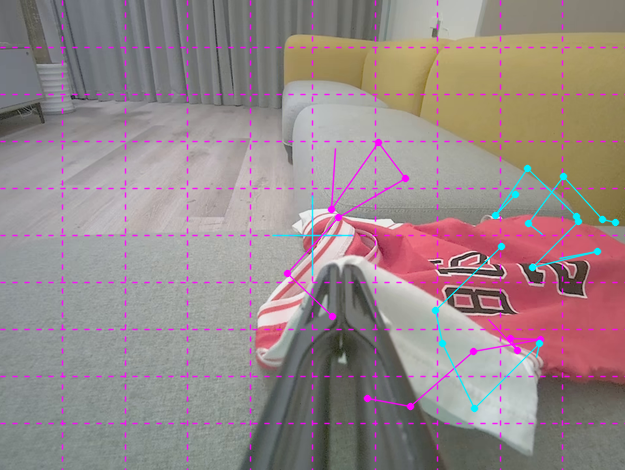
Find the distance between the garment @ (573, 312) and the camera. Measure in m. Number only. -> 0.23
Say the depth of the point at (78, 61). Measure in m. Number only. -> 3.07
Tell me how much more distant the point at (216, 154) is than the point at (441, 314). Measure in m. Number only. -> 1.76
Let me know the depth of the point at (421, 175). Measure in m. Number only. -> 0.63
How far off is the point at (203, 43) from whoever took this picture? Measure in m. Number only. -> 3.10
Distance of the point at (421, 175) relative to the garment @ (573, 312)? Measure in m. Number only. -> 0.44
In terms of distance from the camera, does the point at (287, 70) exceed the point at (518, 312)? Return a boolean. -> True
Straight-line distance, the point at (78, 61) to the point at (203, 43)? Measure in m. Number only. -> 1.16
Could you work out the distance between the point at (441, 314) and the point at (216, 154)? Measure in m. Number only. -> 1.92
